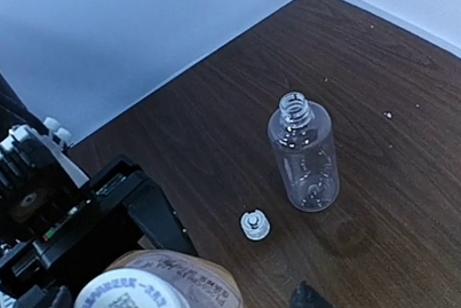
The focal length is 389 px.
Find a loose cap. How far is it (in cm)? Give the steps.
Pixel: (255, 226)
Edge pixels: (242, 231), (268, 218)
Span in pixels = sqrt((268 - 242)**2 + (231 - 218)**2) = 29 px
True span ~ 3.5 cm
Distance = focal length * true span / span in pixels = 389 * 3.5 / 29 = 46.9 cm
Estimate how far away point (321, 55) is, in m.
0.64
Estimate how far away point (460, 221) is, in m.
0.36
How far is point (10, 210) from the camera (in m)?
0.14
